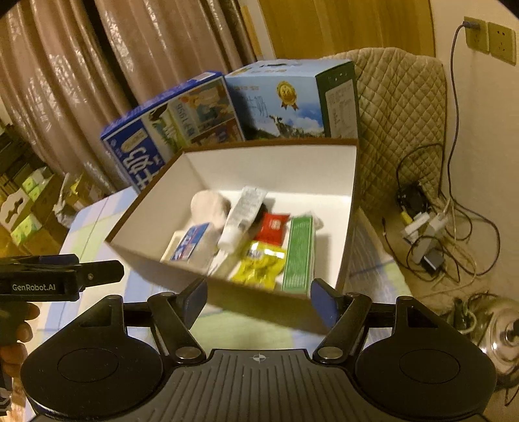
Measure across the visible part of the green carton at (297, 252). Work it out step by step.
Actual size ≈ 3.5 cm
Endpoints: (286, 251), (314, 256)
Apparent size = sqrt((314 - 286)^2 + (256 - 251)^2) = 28 px
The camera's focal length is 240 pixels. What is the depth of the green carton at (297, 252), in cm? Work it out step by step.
Depth = focal length * actual size / apparent size = 240 * 3.5 / 28 = 30.0 cm
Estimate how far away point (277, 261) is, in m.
0.35
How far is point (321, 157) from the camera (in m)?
0.36
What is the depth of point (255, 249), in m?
0.37
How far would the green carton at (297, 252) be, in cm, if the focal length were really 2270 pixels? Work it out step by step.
Depth = focal length * actual size / apparent size = 2270 * 3.5 / 28 = 283.8 cm
